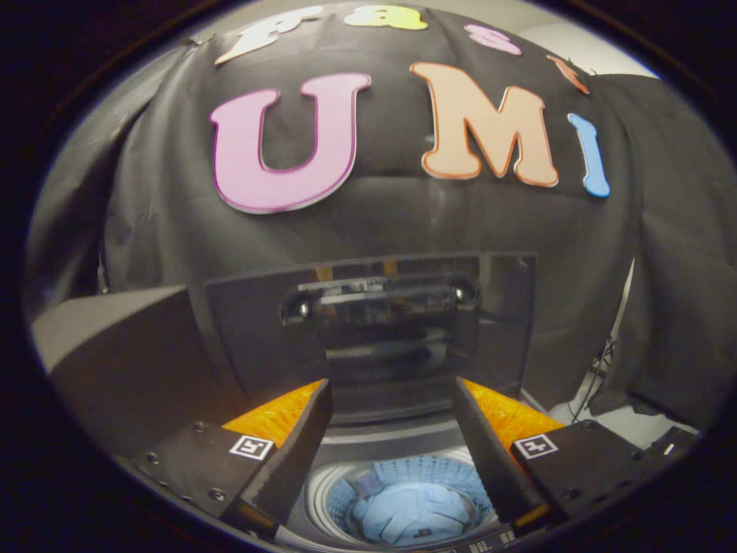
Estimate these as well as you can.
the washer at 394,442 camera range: 0.23 meters
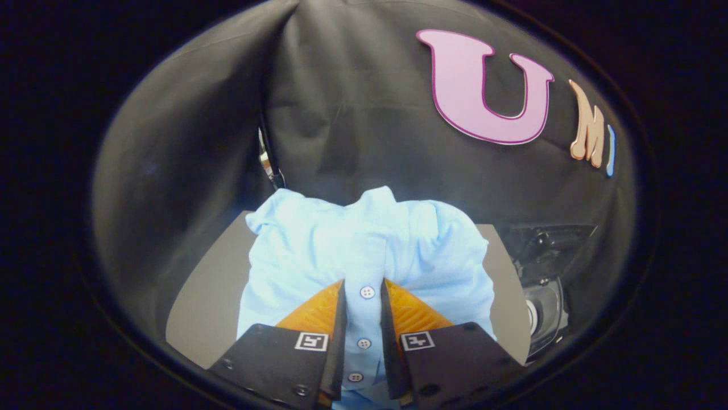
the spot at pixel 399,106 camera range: 0.30 meters
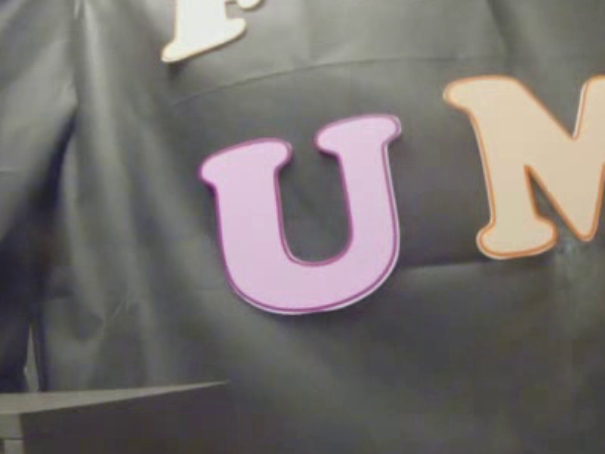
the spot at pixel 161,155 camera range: 0.70 meters
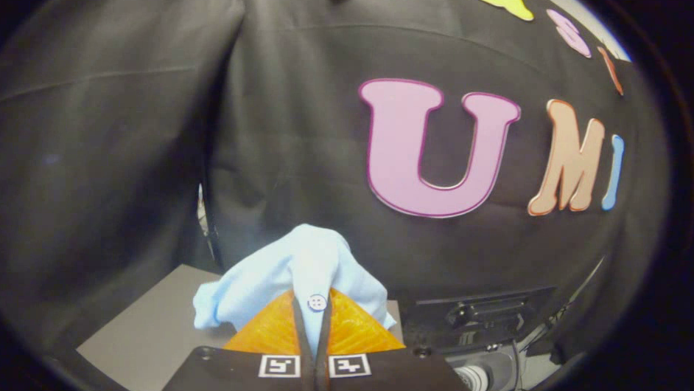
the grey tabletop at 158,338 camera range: 0.15 meters
